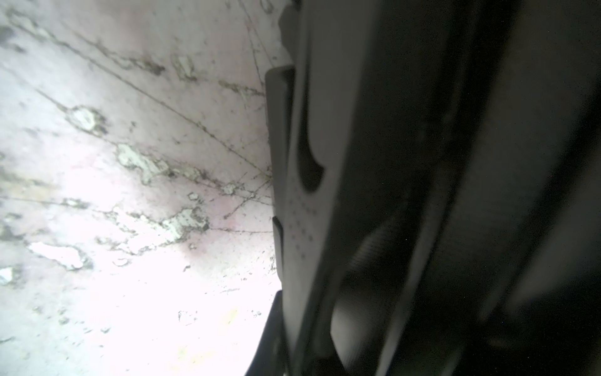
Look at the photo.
Depth ordering question: point [189, 199] in front of point [47, 41] relative to the camera? Answer: no
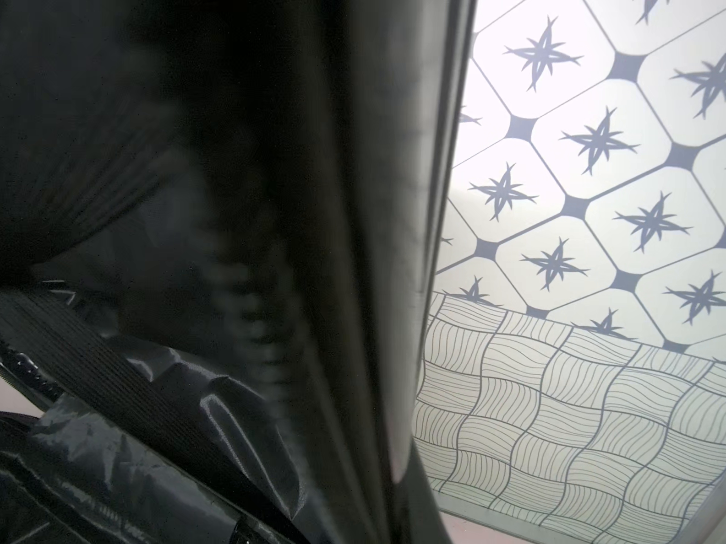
Depth ordering question: point [530, 289] in front of point [416, 508] relative to the camera? Answer: no
